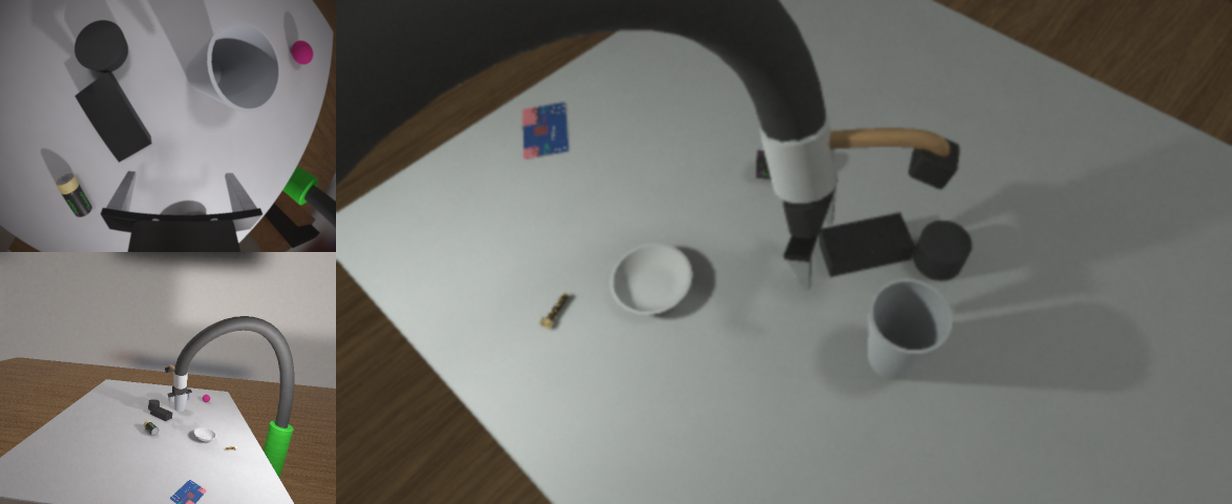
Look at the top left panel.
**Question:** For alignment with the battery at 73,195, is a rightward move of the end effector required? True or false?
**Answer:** False

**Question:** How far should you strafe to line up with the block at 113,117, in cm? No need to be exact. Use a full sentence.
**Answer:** In the left-right direction, the block at 113,117 is displaced from the claw by 7 cm left.

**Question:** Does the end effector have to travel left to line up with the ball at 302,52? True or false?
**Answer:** False

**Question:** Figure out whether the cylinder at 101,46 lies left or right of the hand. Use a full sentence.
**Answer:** Relative to the end effector, the cylinder at 101,46 falls on the left.

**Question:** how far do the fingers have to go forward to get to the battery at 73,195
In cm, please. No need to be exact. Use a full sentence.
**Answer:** Measured along the approach axis, the fingertips are short of the battery at 73,195 by 1 cm.

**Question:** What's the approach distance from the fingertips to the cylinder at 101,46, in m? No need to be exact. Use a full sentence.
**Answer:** Projected onto the approach axis, the distance from the fingertips to the cylinder at 101,46 comes to 0.05 m.

